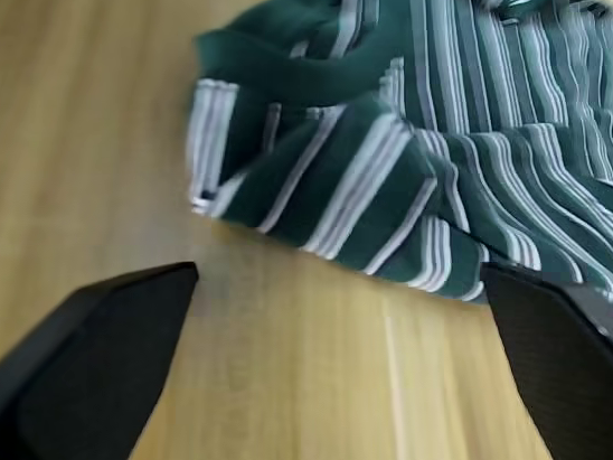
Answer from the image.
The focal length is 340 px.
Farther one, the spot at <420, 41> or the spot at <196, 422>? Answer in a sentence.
Between the spot at <420, 41> and the spot at <196, 422>, the more distant from the lens is the spot at <420, 41>.
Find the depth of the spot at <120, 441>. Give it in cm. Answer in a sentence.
Relative to the camera, the spot at <120, 441> sits at a depth of 6.4 centimeters.
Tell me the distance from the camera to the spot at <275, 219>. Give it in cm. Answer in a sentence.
Relative to the camera, the spot at <275, 219> sits at a depth of 11.6 centimeters.
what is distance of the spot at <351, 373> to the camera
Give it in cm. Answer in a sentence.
Looking through the camera, the spot at <351, 373> is about 11.7 centimeters away.
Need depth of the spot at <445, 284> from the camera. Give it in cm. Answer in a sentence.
The distance from the camera to the spot at <445, 284> is 13.0 centimeters.
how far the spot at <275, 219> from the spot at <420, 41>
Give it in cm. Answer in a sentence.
Going straight from the spot at <275, 219> to the spot at <420, 41> covers 12.9 centimeters.
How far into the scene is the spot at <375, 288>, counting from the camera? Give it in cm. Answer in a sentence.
The range from the camera to the spot at <375, 288> is 12.9 centimeters.
